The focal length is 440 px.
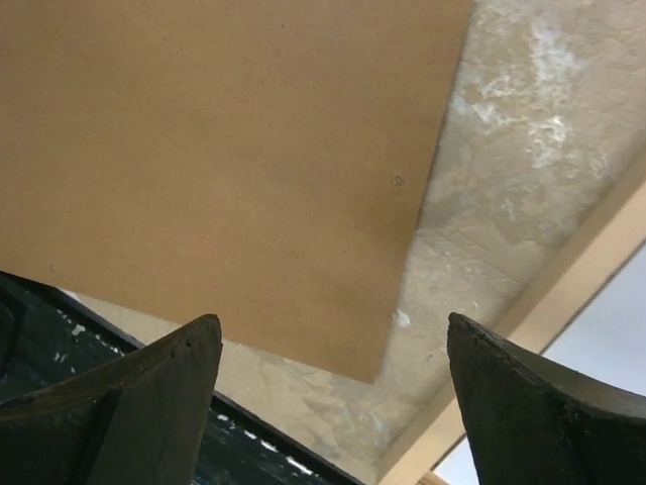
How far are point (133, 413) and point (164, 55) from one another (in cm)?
17.6

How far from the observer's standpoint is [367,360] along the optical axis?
0.750 feet

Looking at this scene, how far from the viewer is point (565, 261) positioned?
0.189m

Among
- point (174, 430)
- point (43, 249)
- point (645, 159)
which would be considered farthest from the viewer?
point (43, 249)

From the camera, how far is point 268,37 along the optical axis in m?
0.192

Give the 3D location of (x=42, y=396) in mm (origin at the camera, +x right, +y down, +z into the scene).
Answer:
(-51, 28, 80)

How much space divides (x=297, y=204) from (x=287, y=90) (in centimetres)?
5.2

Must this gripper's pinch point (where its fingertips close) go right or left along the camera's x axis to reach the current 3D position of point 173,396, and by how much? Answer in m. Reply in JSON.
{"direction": "left", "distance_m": 0.039}

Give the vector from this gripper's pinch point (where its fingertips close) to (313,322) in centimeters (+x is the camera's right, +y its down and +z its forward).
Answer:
(-0.8, 1.4, 8.2)

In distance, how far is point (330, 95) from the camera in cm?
19.3

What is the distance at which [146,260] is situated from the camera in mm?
247

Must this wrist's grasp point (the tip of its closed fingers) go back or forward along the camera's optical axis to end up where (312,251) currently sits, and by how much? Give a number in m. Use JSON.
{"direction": "forward", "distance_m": 0.070}

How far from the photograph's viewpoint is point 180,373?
10.9 cm

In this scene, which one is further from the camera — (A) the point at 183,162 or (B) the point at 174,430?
(A) the point at 183,162

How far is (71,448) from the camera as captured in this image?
6.5cm

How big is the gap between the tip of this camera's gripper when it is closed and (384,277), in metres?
0.070

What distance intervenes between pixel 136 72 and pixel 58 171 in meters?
0.077

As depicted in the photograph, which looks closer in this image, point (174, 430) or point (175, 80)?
point (174, 430)

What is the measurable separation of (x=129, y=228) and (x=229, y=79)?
0.101 metres

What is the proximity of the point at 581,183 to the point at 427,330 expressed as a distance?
9.7 centimetres

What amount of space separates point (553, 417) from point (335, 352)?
0.164 metres

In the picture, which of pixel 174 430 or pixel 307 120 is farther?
pixel 307 120

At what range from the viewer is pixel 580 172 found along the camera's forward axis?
178 mm

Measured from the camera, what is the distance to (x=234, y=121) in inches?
8.19

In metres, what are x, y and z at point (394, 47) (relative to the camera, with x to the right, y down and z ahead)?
(0.029, -0.080, 0.180)

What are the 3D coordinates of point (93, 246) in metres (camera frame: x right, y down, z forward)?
(-0.131, 0.002, 0.254)

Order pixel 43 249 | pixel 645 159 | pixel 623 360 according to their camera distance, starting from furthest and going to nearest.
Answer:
pixel 43 249 → pixel 623 360 → pixel 645 159
